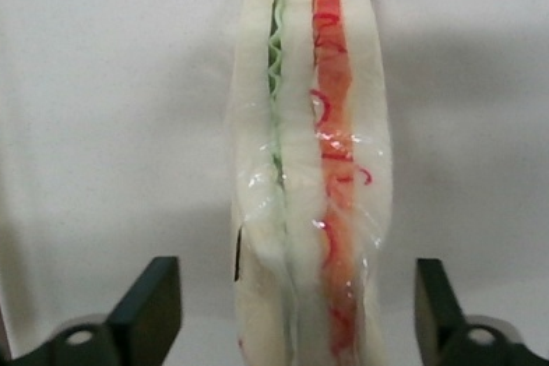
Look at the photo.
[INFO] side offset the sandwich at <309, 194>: Right: 3 millimeters
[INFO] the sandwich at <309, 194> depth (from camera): 159 millimeters
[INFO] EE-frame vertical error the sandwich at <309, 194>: Up: 26 millimeters
